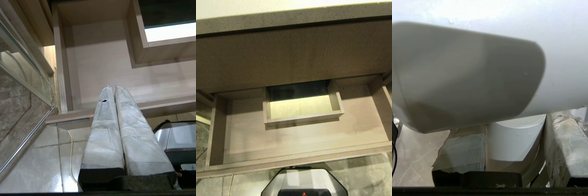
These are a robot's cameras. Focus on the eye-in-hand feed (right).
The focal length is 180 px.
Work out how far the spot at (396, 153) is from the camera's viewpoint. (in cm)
It's roughly 83.8 centimeters from the lens.

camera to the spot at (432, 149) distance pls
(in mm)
Depth: 930 millimeters.

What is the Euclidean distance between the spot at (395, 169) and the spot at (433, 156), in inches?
7.1 inches

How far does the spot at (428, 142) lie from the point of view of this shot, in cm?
About 92.0 centimeters.

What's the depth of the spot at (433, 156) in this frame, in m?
Maybe 0.932 meters.

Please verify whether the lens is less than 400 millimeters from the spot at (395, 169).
no

